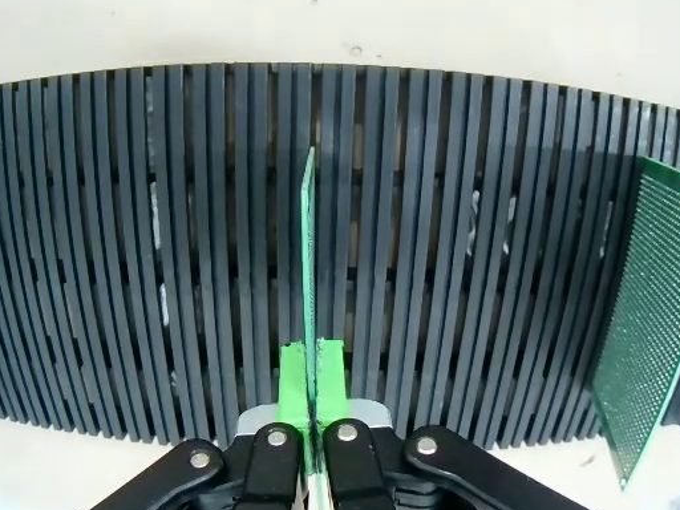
how far is the spot at pixel (89, 438) from the spot at pixel (241, 7) in real life
Use inches. No need to be exact.

10

The spot at pixel (241, 7) and the spot at pixel (336, 412): which one is nearer to the camera?

spot at pixel (336, 412)

distance camera the spot at pixel (541, 473)
Use inches. No need to be exact.

10

Find the distance between the spot at pixel (73, 124) and the spot at pixel (341, 425). Use inches. No need to be exact.

6

Need the farther of the spot at pixel (89, 438) and the spot at pixel (154, 1) from the camera.

spot at pixel (89, 438)

Estimate how far from the lens the spot at pixel (341, 425) is. Use inches. No need to be exact.

4

Where along the depth axis is the spot at pixel (73, 124), counting from the camera, in inches? No need to be exact.

7

If you measured straight from the spot at pixel (154, 1) to the spot at pixel (541, 473) with a ruler, what would you get, in inches? No need to be exact.

13

